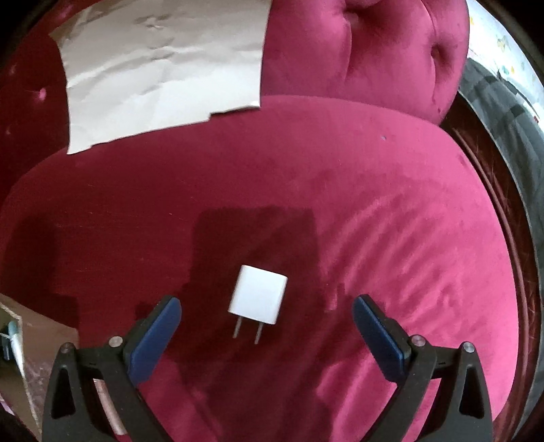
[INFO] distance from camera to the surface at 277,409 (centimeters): 10.6
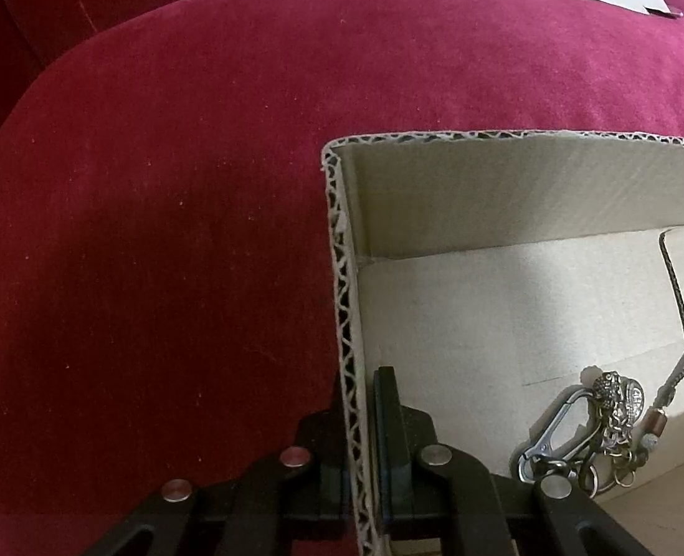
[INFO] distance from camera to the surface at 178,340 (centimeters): 13.8
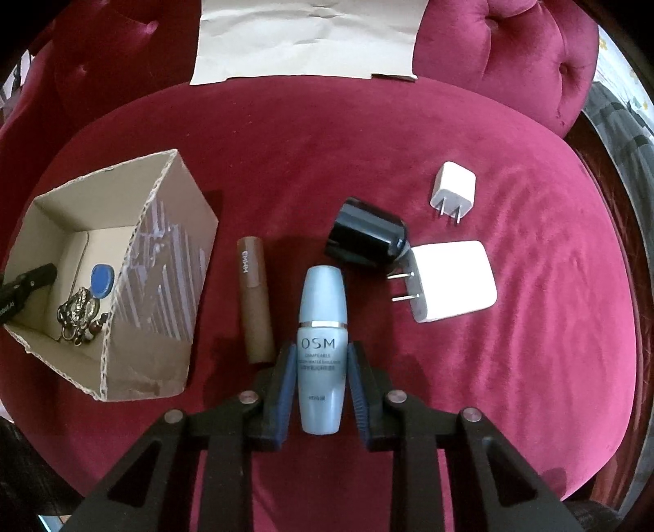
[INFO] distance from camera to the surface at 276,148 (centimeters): 18.2
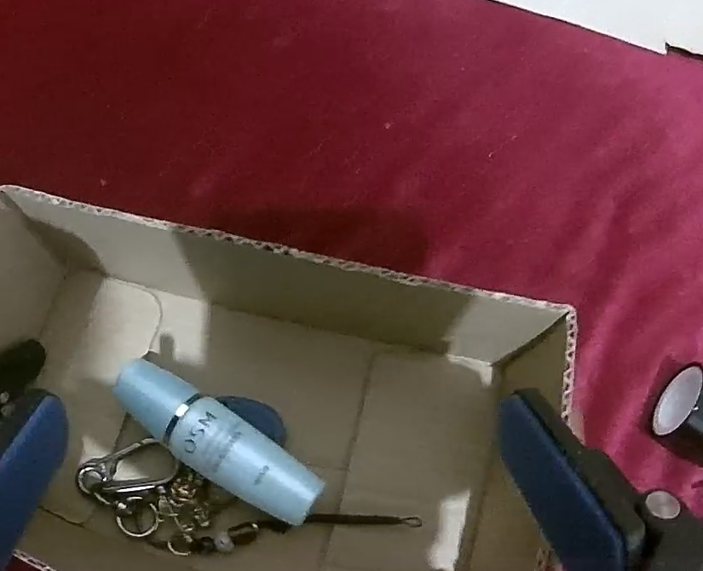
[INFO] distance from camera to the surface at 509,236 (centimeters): 23.6
